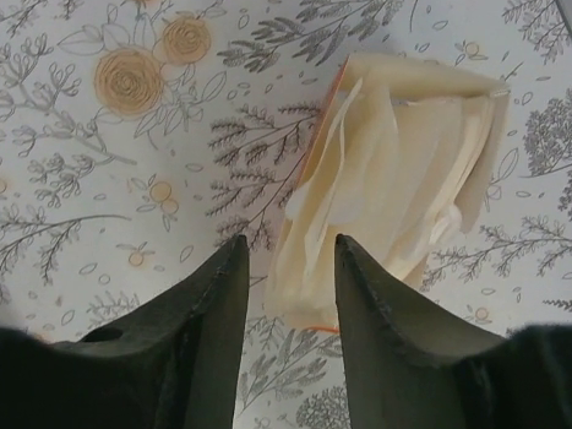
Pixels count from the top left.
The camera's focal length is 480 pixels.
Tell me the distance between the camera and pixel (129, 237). From where the picture was taken, pixel (129, 237) is about 11.1 inches away.
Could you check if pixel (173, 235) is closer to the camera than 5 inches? no
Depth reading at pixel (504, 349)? The scene depth at pixel (504, 349) is 1.5 inches.
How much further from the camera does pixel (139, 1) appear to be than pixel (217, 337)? The extra depth of pixel (139, 1) over pixel (217, 337) is 6.8 inches.
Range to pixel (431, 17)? Pixel (431, 17) is at a depth of 10.7 inches.
